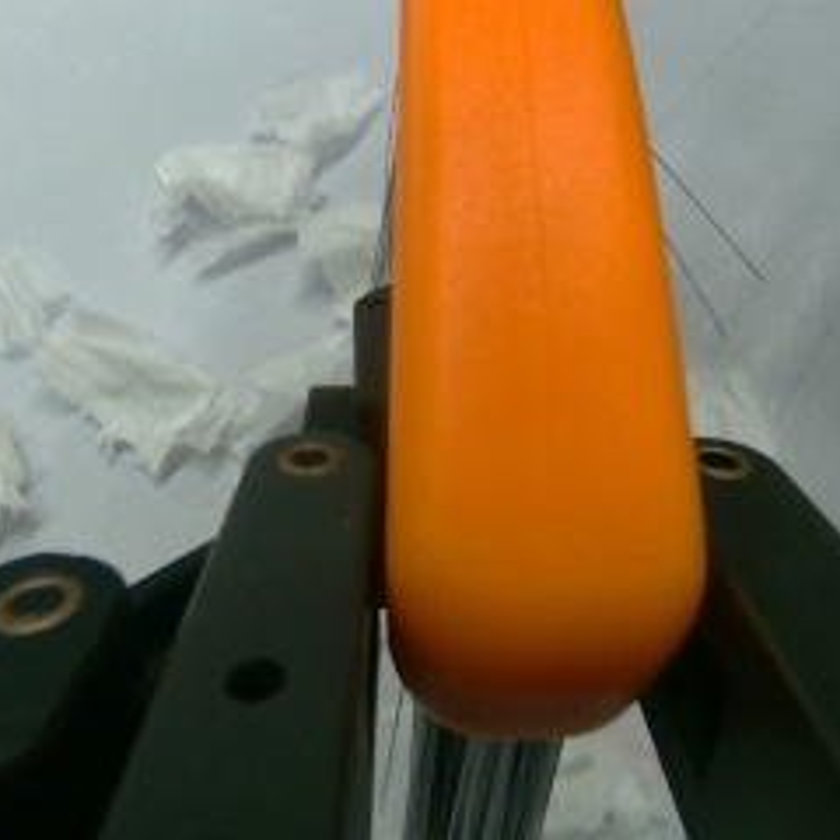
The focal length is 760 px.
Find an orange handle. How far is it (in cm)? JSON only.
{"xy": [547, 516], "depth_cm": 6.7}
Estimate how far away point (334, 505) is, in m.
0.076
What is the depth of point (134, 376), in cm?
21.4
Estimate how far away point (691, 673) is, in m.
0.071
